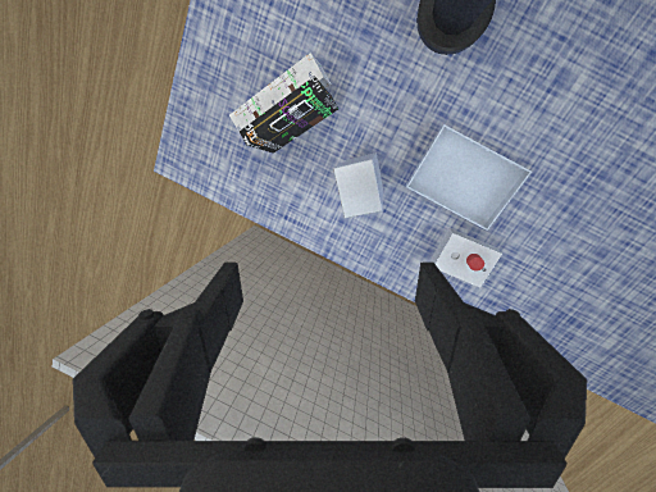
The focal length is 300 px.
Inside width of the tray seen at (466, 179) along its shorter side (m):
0.09
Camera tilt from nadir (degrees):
22
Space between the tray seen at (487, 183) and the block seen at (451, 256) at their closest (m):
0.02
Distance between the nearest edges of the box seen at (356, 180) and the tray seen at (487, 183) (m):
0.03
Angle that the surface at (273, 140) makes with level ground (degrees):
79
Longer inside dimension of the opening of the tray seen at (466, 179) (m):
0.13
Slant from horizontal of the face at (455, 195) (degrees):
0
